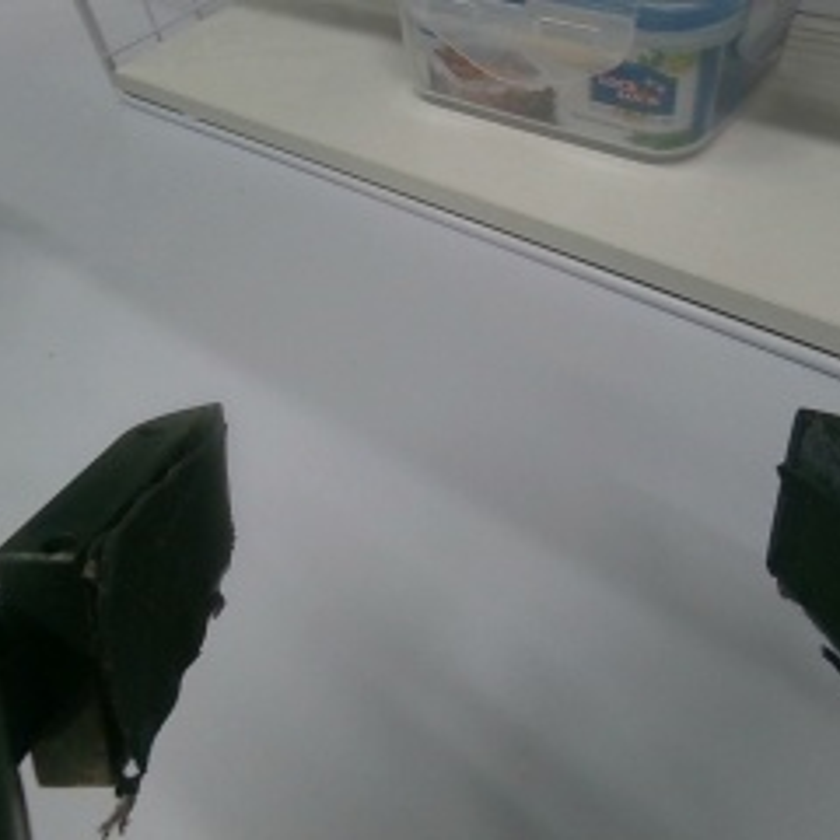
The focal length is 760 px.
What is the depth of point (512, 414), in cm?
19.7
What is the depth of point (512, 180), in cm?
24.1
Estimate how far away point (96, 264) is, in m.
0.263
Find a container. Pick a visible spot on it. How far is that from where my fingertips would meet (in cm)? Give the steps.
Where the fingertips would meet: at (485, 463), depth: about 11.2 cm
Container: at (614, 75), depth: about 21.8 cm
Ahead = object depth - fingertip depth = 21.8 - 11.2 = 10.6 cm
Right of the fingertips: about 4.5 cm
Down from the fingertips: about -10.6 cm
Straight-line distance = sqrt(ahead^2 + right^2 + down^2) = sqrt(10.6^2 + 4.5^2 + (-10.6)^2) = 15.7 cm
